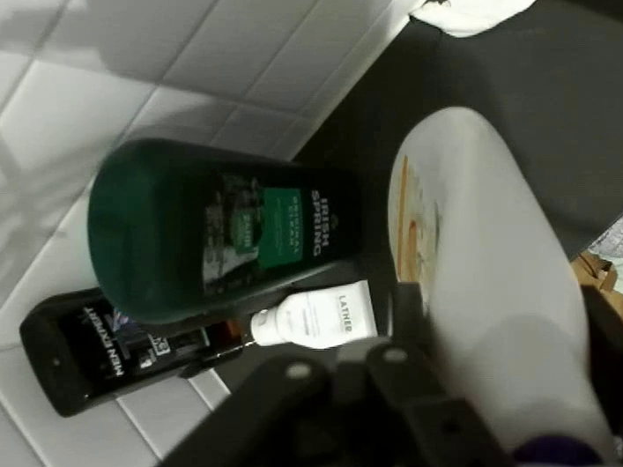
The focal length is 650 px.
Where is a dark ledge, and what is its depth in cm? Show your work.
Location: (601, 92)
Endpoints: (425, 24), (609, 228)
Span in pixels = sqrt((609 - 425)^2 + (228 - 24)^2) = 275 px
True span ≈ 19.4 cm
Distance = focal length * true span / span in pixels = 650 * 19.4 / 275 = 45.9 cm
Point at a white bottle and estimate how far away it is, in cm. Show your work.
Location: (491, 199)
Endpoints: (431, 324), (569, 267)
Span in pixels = sqrt((569 - 431)^2 + (324 - 267)^2) = 149 px
True span ≈ 3.7 cm
Distance = focal length * true span / span in pixels = 650 * 3.7 / 149 = 16.1 cm
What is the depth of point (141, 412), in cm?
48.5
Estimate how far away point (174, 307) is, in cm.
30.6
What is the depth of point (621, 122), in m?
0.423
